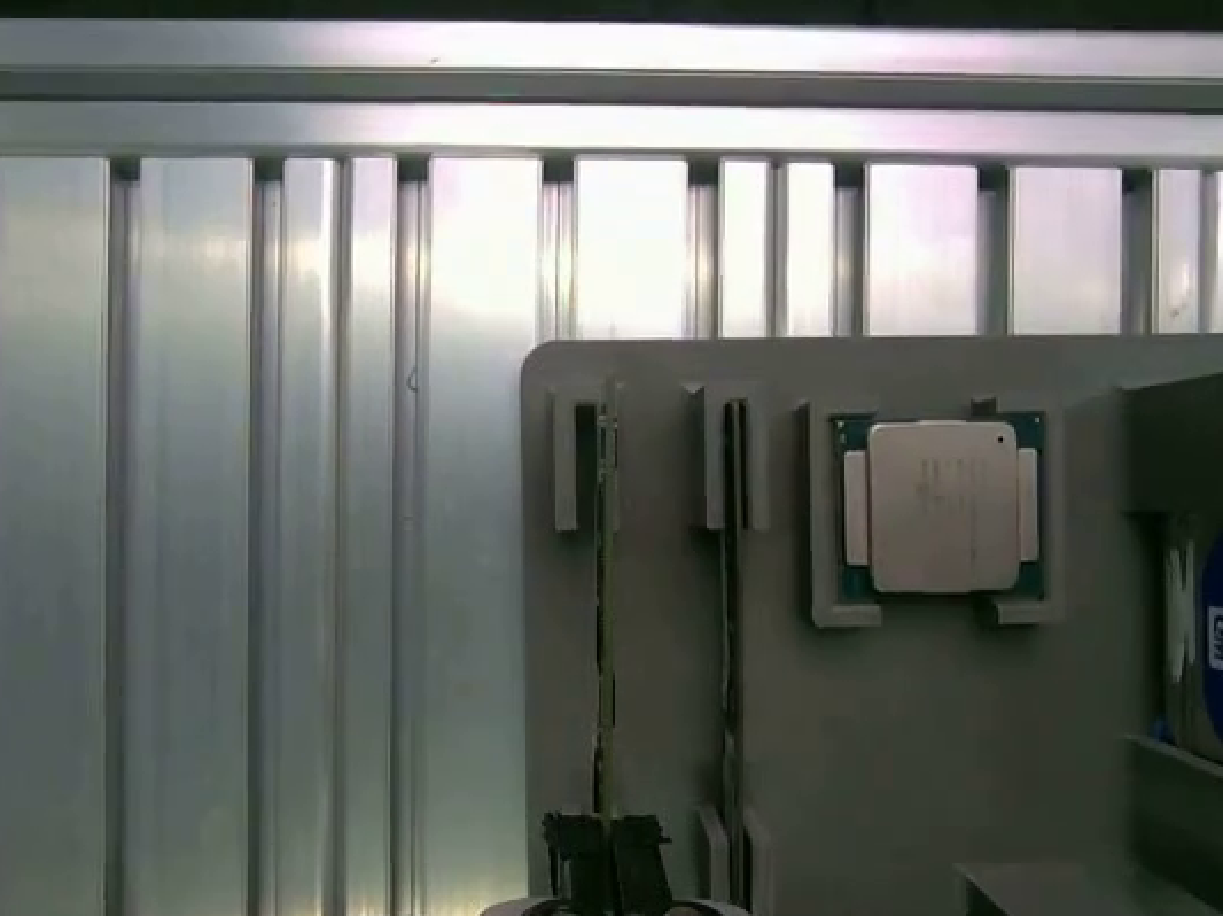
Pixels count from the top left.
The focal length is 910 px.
The depth of the grey holder plate near <925, 742> is 24 cm.
Side to side, the width of the square silver processor chip near <941, 478> is about 4 cm.
The square silver processor chip near <941, 478> has a depth from the camera of 23 cm.
